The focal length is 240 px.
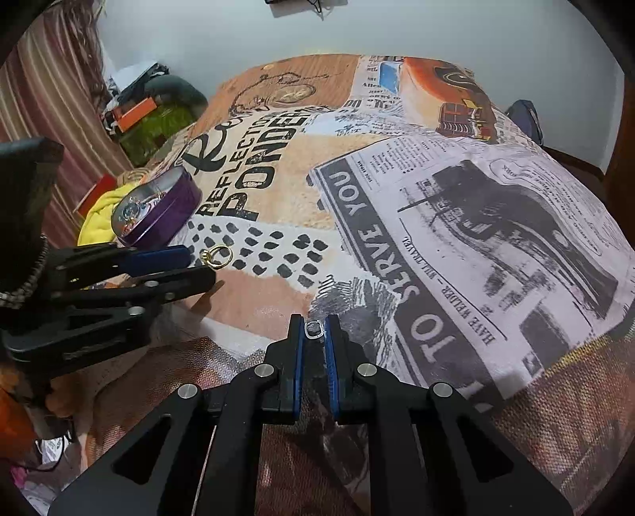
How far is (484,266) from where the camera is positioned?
106 mm

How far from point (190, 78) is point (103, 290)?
6.187ft

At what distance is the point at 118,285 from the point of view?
17.2cm

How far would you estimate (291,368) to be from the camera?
0.081m

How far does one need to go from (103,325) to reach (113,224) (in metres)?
0.187

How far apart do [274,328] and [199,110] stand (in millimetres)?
1942

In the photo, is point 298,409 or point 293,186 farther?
point 293,186

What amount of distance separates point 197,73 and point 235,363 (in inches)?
73.90

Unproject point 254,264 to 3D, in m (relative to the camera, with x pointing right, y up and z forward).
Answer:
(-0.039, -0.001, 0.169)

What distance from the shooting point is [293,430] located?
10.1cm

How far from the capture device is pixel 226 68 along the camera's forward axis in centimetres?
115.6

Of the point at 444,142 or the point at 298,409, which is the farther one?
the point at 444,142

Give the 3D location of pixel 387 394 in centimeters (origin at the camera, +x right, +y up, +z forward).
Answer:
(2.4, -4.1, 6.5)

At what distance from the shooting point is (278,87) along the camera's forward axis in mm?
537

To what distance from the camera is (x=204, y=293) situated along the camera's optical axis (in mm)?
160

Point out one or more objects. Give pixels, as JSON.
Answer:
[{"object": "small silver ring", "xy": [314, 330]}]

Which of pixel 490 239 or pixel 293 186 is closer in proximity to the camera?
pixel 490 239

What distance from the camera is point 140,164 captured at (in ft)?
4.669
